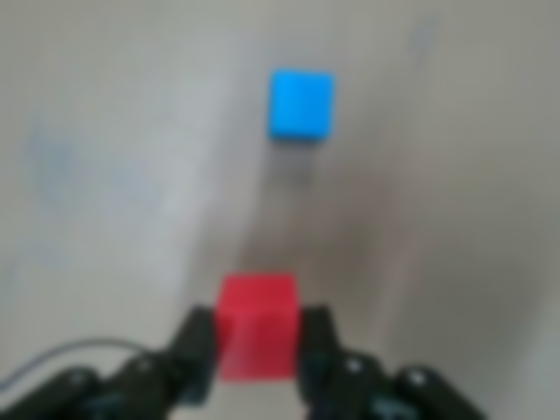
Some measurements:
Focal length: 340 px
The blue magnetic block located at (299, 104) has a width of 0.037 m.
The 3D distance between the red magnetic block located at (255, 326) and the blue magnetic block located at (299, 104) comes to 0.127 m.
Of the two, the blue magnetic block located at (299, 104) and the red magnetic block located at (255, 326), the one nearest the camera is the red magnetic block.
